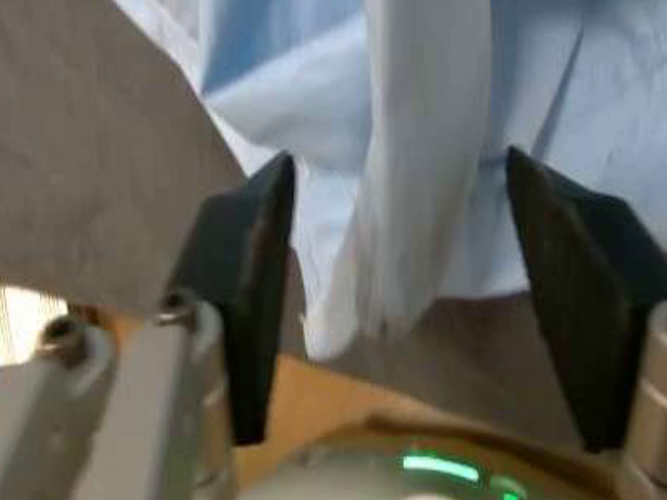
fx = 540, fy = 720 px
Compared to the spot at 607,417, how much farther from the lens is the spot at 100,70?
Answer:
17.5 centimetres
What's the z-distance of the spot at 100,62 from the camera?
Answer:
27.3 centimetres
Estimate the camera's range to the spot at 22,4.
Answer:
29.1 centimetres
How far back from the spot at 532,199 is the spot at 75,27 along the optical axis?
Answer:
15.3 centimetres
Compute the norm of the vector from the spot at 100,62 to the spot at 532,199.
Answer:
23.0 centimetres
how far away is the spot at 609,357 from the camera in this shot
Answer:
9.5 centimetres
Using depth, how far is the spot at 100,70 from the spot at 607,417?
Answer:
25.9 centimetres
